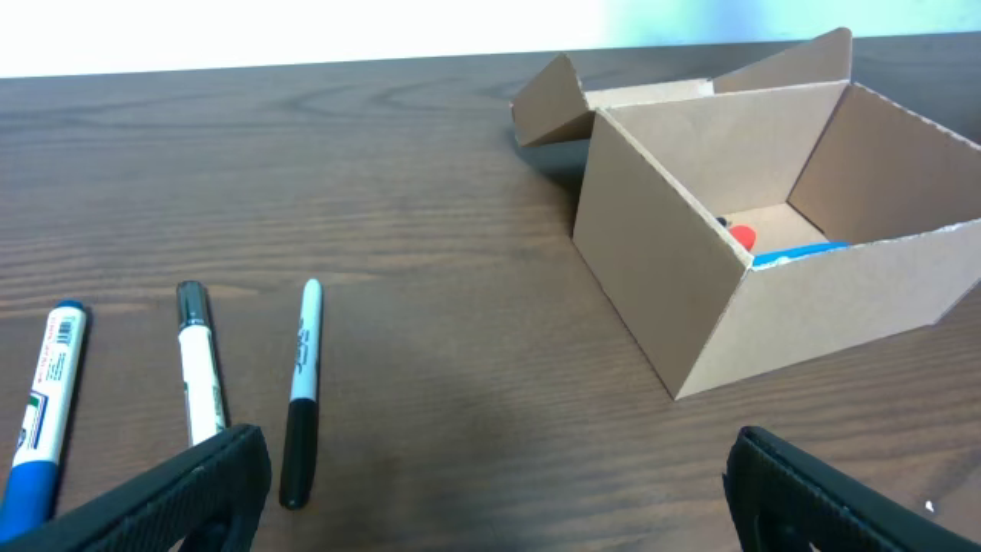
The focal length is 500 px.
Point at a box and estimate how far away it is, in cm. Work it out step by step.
Location: (554, 108)
Endpoints: (512, 105), (852, 55)
Span in the image = √((852 − 512)² + (105 − 55)²) = 344 px
Actual span ≈ 22.9 cm
Distance from the camera = focal length × actual span / span in the image = 500 × 22.9 / 344 = 33.3 cm
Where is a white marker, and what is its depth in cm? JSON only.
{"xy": [203, 388], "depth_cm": 23.9}
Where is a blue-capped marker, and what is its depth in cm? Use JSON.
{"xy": [28, 497], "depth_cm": 20.2}
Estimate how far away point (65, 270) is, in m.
0.310
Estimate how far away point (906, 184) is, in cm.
30.2
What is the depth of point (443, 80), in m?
0.531
